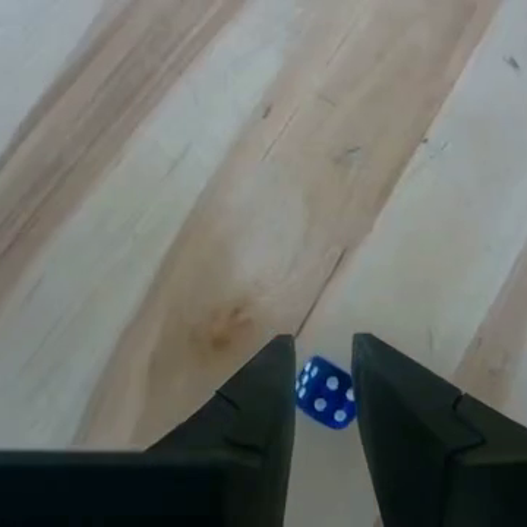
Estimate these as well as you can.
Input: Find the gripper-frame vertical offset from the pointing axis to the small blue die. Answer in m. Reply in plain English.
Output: The up/down move of the end effector in its own frame that lines it up with the small blue die is 0.012 metres down.
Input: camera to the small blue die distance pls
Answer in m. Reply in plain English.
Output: Looking through the camera, the small blue die is about 0.119 metres away.
